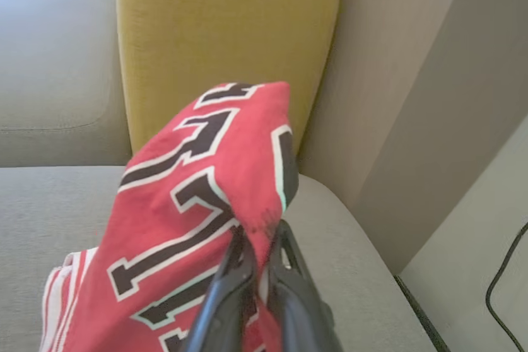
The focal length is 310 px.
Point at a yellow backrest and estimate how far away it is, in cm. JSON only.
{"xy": [229, 13], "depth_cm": 39.7}
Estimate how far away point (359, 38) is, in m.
0.436
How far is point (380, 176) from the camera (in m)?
0.466
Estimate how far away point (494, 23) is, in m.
0.340
